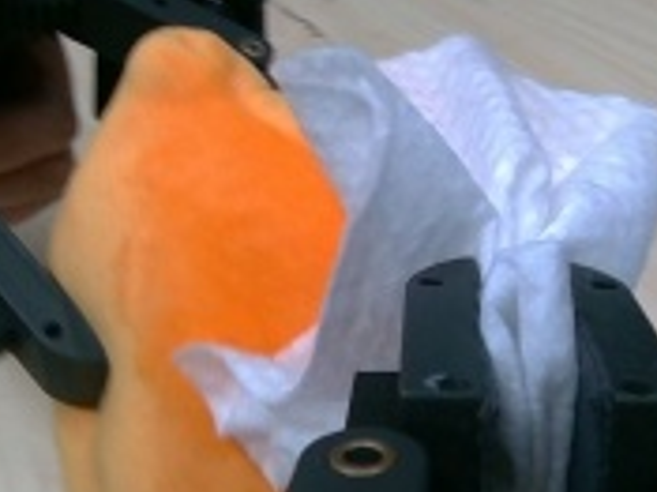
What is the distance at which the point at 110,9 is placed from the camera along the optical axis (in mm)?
194

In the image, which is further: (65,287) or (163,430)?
(65,287)

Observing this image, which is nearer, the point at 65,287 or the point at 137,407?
the point at 137,407

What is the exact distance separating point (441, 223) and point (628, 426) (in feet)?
0.122

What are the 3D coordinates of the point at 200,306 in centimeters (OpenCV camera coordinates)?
(-1.8, 0.9, 11.8)

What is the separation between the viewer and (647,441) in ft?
0.226

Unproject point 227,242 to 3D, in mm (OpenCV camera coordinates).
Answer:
(-14, 0, 119)

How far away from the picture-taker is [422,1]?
428 mm

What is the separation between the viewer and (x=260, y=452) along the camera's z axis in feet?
0.359

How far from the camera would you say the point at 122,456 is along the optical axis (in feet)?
0.395

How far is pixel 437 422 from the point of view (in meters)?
0.071

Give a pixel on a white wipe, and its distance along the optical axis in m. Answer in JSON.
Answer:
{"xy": [516, 193], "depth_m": 0.103}

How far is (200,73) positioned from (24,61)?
10.2 cm

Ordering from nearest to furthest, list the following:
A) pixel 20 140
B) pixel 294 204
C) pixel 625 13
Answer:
pixel 294 204
pixel 20 140
pixel 625 13

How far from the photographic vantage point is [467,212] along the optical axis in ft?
0.328

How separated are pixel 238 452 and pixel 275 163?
43 mm

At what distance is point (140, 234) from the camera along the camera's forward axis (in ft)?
0.402
